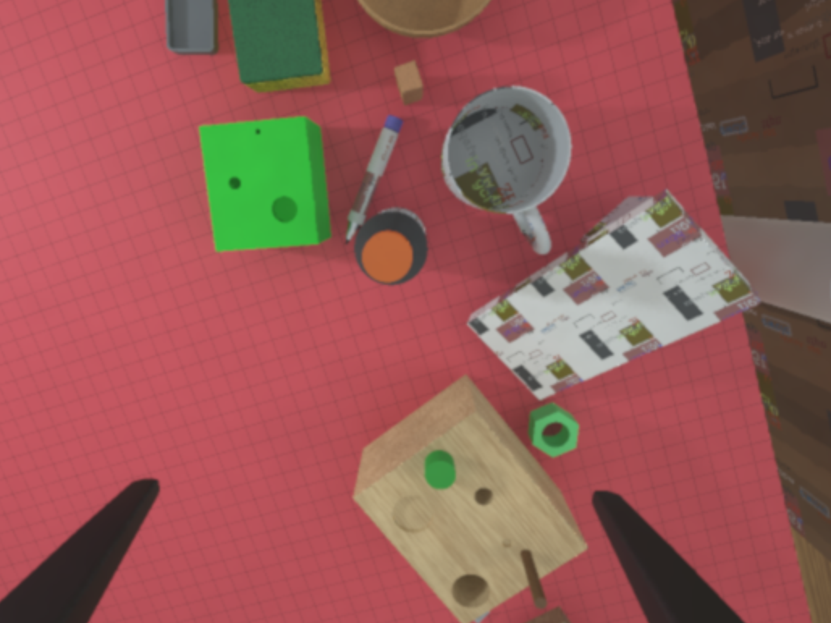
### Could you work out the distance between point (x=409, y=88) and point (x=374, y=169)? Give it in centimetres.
8 cm

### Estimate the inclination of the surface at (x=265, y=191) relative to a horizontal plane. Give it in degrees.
1 deg

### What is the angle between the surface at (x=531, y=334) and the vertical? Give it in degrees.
60 deg

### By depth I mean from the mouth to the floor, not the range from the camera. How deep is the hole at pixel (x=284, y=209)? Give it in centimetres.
1 cm

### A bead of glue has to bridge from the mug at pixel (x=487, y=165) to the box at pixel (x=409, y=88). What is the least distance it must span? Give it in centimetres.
3 cm

